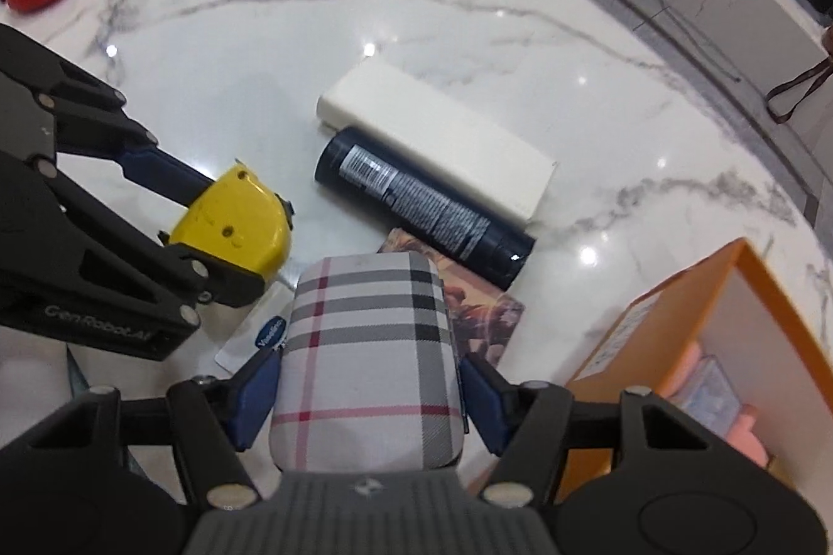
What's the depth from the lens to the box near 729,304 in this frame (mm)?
It's 205 millimetres away.
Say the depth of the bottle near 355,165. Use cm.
I'd say 27.4 centimetres.
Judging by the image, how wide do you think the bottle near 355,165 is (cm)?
Close to 3.5 centimetres.
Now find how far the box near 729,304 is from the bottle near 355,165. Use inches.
It's about 9.2 inches.
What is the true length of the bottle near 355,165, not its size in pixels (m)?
I make the bottle near 355,165 about 0.135 metres.
